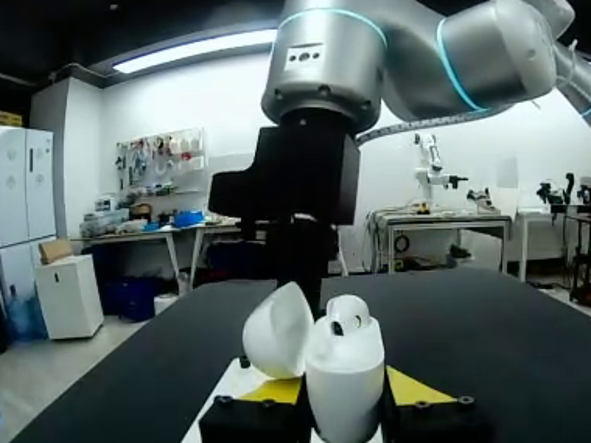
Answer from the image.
Of the pair the spot at column 188, row 67 and the case at column 346, row 394, the one farther out is the spot at column 188, row 67.
The distance between the camera and the spot at column 573, row 303 comes out to 1995 mm.
From the viewpoint, the spot at column 559, row 117 is farther than the spot at column 338, row 420 by approximately 2587 mm.
When the spot at column 417, row 227 and the spot at column 528, row 383 are compared by camera distance, the farther is the spot at column 417, row 227.
In camera coordinates, the spot at column 496, row 411 has a depth of 206 mm.
